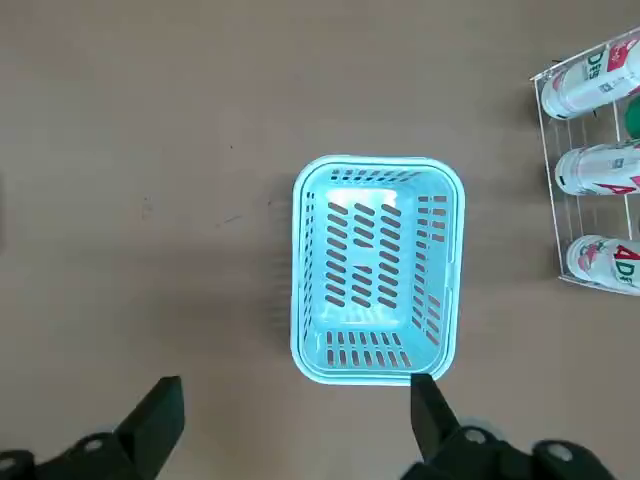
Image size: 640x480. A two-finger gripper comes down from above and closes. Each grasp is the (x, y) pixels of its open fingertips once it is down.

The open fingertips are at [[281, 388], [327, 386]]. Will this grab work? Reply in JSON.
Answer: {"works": false, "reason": "misses"}

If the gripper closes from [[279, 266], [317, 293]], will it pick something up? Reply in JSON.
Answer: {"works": false, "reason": "off_balance"}

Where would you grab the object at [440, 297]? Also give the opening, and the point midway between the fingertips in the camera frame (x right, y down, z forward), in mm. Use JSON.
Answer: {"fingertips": [[288, 265], [309, 264]], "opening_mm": 26, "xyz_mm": [-28, 29, 485]}

